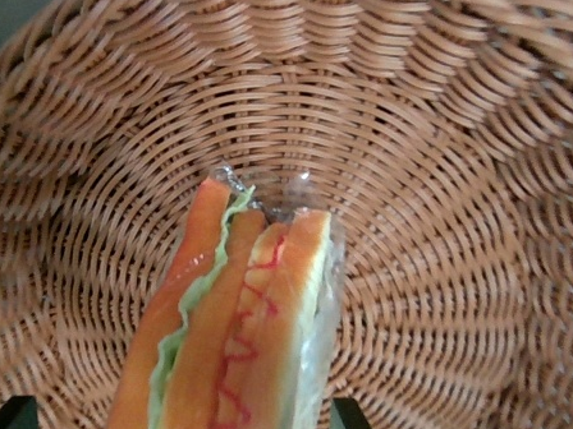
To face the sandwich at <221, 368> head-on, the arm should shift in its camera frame up.
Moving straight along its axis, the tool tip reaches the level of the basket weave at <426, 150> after 49 millimetres.
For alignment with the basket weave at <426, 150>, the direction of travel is right.
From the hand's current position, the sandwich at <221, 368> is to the right.
